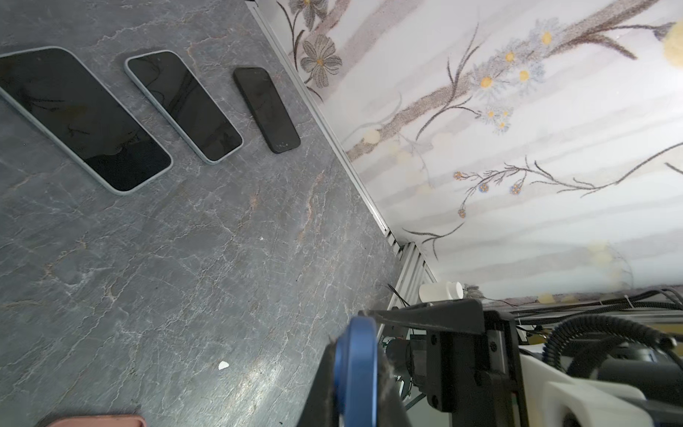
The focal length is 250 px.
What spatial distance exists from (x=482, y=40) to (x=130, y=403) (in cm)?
68.3

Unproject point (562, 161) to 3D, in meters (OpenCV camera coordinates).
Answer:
(0.439, -0.097, 0.468)

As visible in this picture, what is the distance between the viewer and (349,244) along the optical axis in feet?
1.779

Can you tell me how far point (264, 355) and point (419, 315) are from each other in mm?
284

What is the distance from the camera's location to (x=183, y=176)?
1.137 feet

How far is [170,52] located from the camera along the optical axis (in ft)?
1.195

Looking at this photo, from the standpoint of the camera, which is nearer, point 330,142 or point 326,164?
point 326,164

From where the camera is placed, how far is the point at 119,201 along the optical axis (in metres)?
0.294

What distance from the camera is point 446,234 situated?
675 mm

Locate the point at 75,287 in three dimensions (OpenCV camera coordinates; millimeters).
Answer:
(-255, 66, 254)

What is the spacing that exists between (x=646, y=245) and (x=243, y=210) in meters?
0.779

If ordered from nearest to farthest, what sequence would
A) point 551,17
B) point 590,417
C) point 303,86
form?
point 590,417 < point 551,17 < point 303,86

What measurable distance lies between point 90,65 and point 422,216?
26.13 inches

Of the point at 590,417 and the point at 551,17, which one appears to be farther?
the point at 551,17

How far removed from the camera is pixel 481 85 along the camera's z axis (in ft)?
1.538

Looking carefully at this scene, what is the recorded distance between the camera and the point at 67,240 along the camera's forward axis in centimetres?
25.9

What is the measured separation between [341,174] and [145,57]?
0.373m

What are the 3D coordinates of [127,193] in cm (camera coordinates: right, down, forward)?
(-24.3, -2.2, 29.7)

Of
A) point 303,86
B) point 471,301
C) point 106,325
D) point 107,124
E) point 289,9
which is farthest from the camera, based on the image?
point 303,86

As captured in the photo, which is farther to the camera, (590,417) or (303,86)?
(303,86)

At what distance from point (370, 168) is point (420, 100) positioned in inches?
8.17

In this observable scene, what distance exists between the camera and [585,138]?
0.434m

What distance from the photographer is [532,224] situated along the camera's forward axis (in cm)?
55.6
